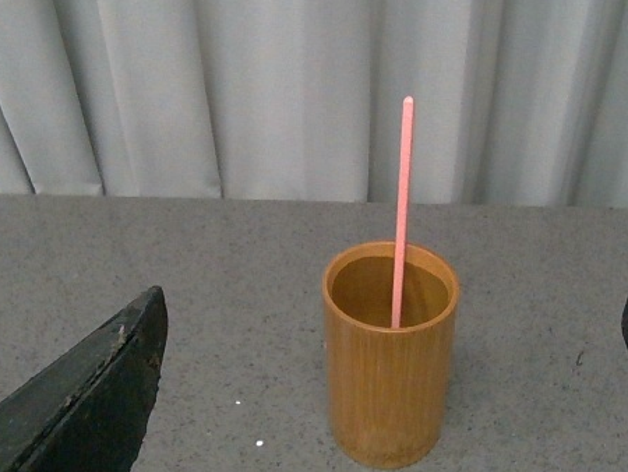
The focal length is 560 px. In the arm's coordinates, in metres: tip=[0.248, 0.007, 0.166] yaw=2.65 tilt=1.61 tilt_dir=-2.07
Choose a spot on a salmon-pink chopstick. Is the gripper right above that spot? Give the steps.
Salmon-pink chopstick: pixel (408, 101)
Going straight down, the gripper lands: below the image
Error right in the image ≈ 0.035 m
Error up in the image ≈ 0.264 m
Image right, in the arm's axes = (cos(yaw), sin(yaw)) = (cos(2.65), sin(2.65)) = (-0.882, 0.472)
Image up, in the arm's axes = (-sin(yaw), cos(yaw)) = (-0.472, -0.882)
Move = error right × image right + error up × image up = 0.035 × (-0.882, 0.472) + 0.264 × (-0.472, -0.882) = (-0.155, -0.216) m
Target = tip + move = (0.248, 0.007) + (-0.155, -0.216) = (0.093, -0.209) m
Length of the move = √((-0.155)² + (-0.216)²) = 0.266 m
Lined up (within 0.02 m)? 0.266 ≥ 0.02, so no
